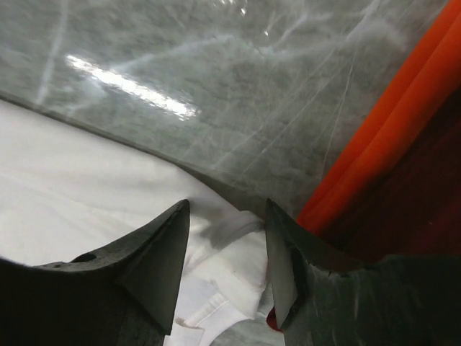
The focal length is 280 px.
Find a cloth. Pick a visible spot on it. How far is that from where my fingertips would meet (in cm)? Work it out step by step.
Where the fingertips would meet: pixel (226, 206), depth: about 14.9 cm
Cloth: pixel (428, 77), depth: about 10.0 cm
Forward = object depth - fingertip depth = 10.0 - 14.9 = -4.9 cm
Right of the fingertips: about 7.4 cm
Down from the fingertips: about -5.2 cm
Distance = sqrt(forward^2 + right^2 + down^2) = sqrt((-4.9)^2 + 7.4^2 + (-5.2)^2) = 10.3 cm
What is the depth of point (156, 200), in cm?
17.0
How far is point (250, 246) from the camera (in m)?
0.17
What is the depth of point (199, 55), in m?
0.13
